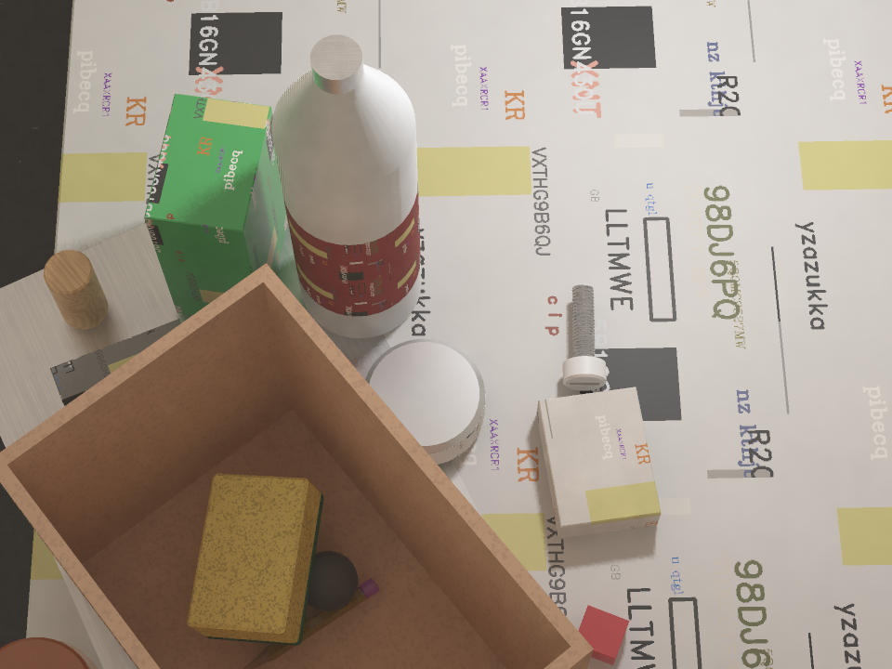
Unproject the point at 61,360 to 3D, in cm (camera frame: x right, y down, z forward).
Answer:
(-27.5, 1.9, 129.9)

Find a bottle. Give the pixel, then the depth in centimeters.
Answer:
(350, 190), 109.3 centimeters

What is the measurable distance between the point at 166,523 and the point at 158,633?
0.077 metres

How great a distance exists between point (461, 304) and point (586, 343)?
99 mm

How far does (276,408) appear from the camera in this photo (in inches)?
49.54

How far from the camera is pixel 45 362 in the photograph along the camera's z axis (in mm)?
1298

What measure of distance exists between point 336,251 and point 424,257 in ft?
0.553

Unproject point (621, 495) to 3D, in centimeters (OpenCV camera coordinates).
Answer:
(11.9, 10.9, 123.1)

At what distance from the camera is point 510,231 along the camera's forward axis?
1340 mm

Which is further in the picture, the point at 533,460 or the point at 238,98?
the point at 238,98

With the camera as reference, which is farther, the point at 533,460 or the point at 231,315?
the point at 533,460

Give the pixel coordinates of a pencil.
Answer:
(316, 624)

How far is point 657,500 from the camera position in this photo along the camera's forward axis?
122.9 cm

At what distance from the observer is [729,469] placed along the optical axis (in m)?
1.268

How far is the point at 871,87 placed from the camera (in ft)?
4.549

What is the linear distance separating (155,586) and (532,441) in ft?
0.915

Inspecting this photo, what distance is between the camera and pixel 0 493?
6.992 ft

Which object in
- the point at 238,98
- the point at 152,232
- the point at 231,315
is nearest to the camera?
the point at 231,315

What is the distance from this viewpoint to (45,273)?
1253 mm
